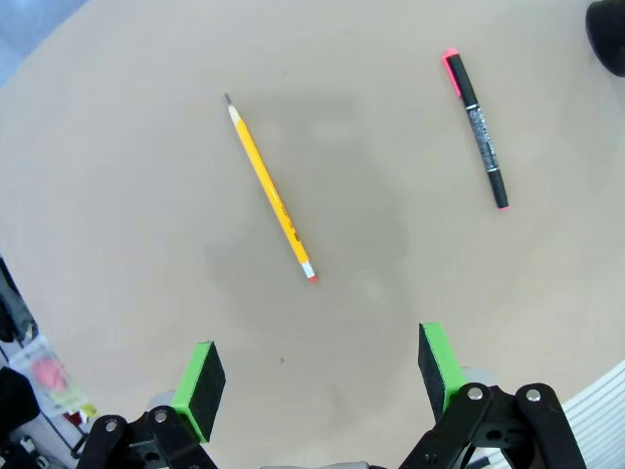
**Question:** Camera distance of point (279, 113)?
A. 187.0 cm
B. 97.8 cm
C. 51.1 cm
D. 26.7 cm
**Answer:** D.

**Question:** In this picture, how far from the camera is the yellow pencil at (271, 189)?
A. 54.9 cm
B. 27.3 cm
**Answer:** B.

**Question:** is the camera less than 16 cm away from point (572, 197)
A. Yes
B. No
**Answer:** B.

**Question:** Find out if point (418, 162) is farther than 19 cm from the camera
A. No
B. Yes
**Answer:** B.

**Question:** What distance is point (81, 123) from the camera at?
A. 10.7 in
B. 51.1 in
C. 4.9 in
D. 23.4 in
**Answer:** A.

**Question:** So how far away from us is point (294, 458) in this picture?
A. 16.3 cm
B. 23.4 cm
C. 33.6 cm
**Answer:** C.

